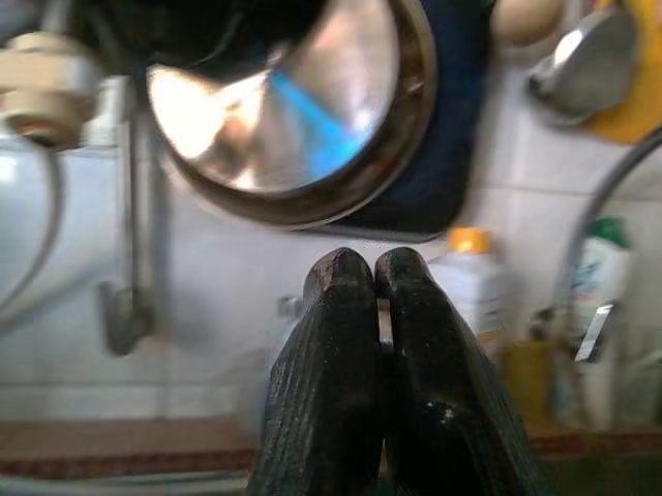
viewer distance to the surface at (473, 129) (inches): 16
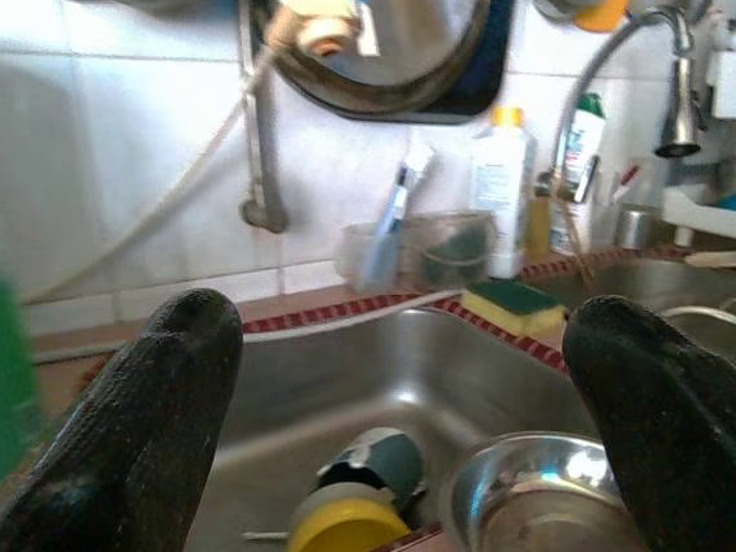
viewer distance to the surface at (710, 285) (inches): 32
